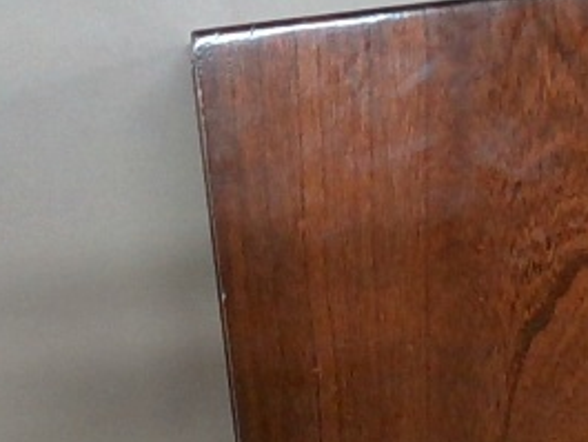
Q: i need the depth for the surface at column 100, row 345
Use cm.
A: 57.6 cm
Q: How far is the surface at column 94, row 412 from me, looking through this camera in cm?
A: 58.3 cm
Q: how far apart the surface at column 100, row 345 and the surface at column 45, row 243
Use cm.
A: 8.0 cm
